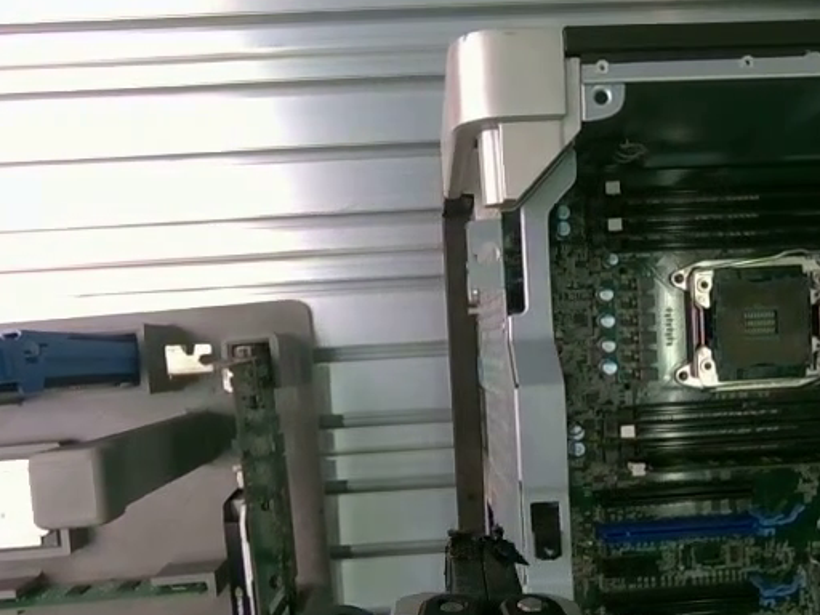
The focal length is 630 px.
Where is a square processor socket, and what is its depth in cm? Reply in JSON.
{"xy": [756, 308], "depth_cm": 36.3}
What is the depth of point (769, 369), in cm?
36.4
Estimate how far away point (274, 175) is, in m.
0.374
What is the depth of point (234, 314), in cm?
37.0
